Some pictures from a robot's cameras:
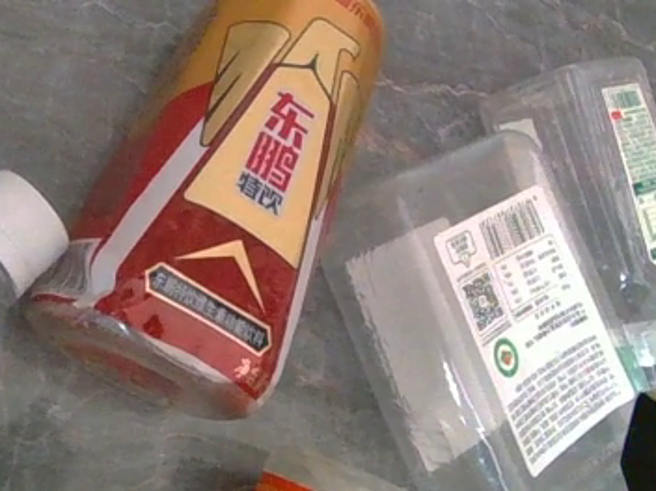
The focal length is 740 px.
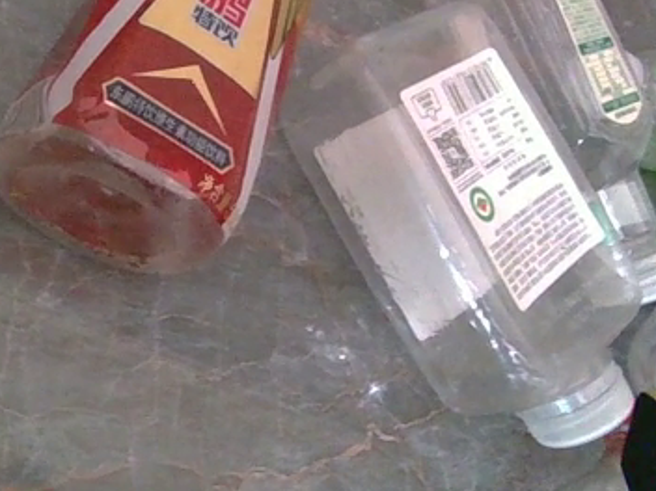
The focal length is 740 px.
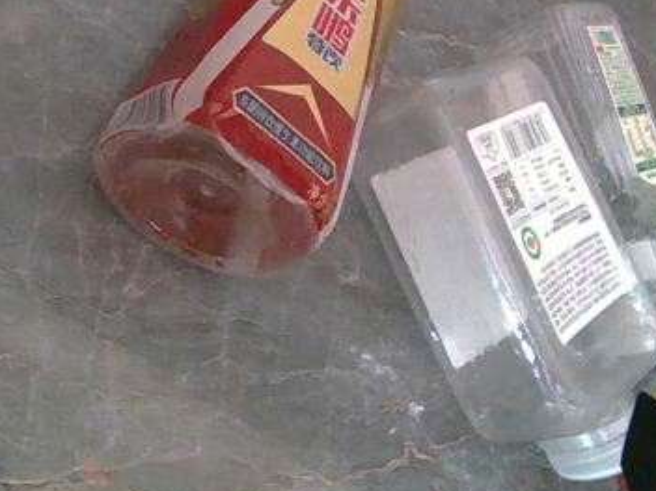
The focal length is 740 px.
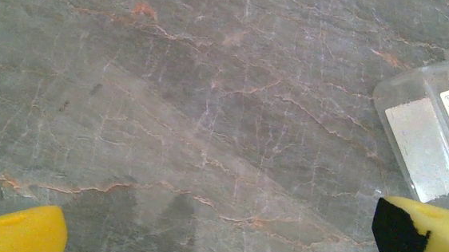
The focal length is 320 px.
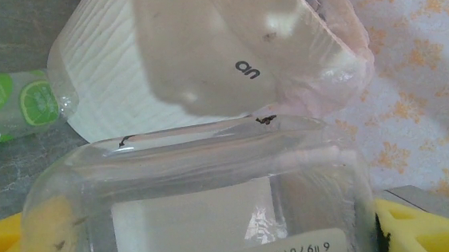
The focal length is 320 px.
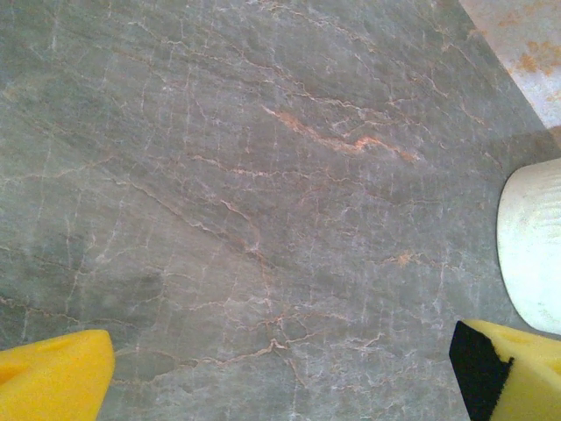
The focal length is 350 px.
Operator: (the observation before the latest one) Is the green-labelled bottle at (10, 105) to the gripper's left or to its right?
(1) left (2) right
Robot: (1)
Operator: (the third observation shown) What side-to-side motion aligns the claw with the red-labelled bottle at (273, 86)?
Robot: 0.1 in right
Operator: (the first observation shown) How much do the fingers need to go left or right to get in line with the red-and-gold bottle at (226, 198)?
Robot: 0.4 in left
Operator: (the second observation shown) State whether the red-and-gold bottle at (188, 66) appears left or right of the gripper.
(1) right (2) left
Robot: (2)
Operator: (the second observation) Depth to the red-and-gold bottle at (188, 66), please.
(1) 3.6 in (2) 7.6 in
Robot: (2)
